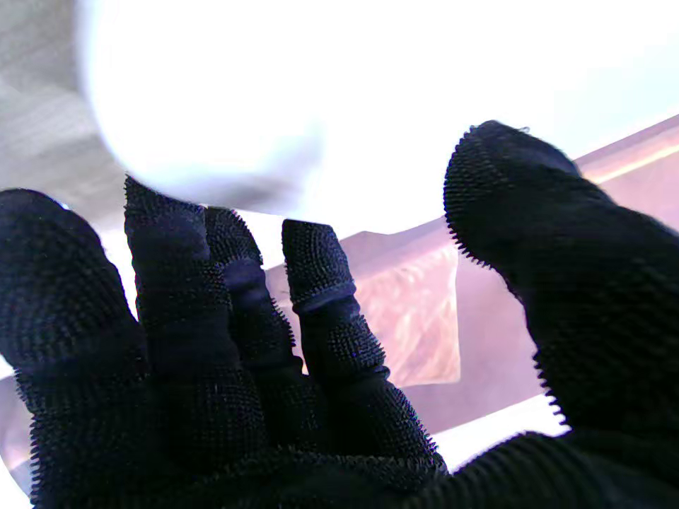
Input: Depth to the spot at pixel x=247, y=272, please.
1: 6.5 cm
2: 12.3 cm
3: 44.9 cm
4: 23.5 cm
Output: 2
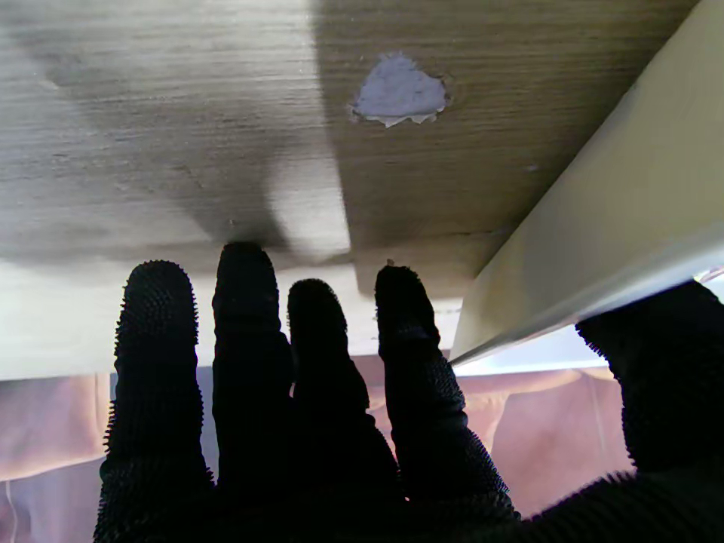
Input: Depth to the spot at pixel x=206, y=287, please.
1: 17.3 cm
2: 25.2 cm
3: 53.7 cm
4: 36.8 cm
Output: 1
